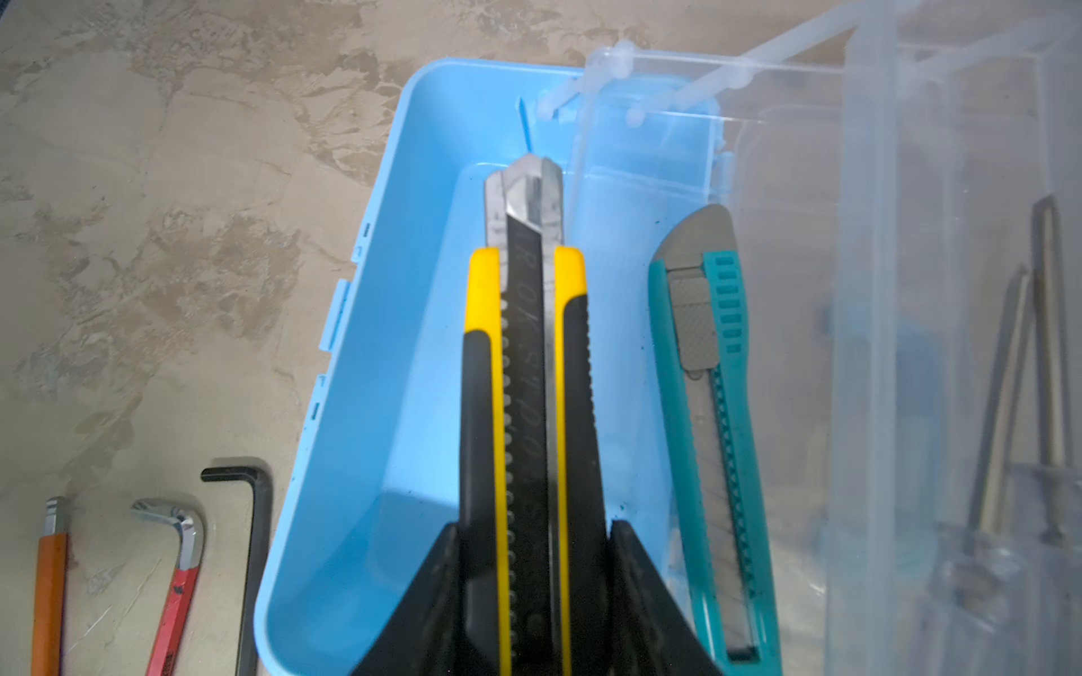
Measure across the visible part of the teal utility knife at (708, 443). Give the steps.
Actual size ≈ 2.9 cm
Opposite edges: (668, 447), (753, 439)
Size in pixels = sqrt((753 - 668)^2 + (447 - 439)^2) = 85 px
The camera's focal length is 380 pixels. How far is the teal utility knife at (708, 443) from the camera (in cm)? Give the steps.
Distance = focal length * actual size / size in pixels = 380 * 2.9 / 85 = 13.0 cm
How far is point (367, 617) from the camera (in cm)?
18.5
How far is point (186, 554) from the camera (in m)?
0.228
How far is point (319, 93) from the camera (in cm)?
30.2
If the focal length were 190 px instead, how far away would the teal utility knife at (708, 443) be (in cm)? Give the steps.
Distance = focal length * actual size / size in pixels = 190 * 2.9 / 85 = 6.5 cm
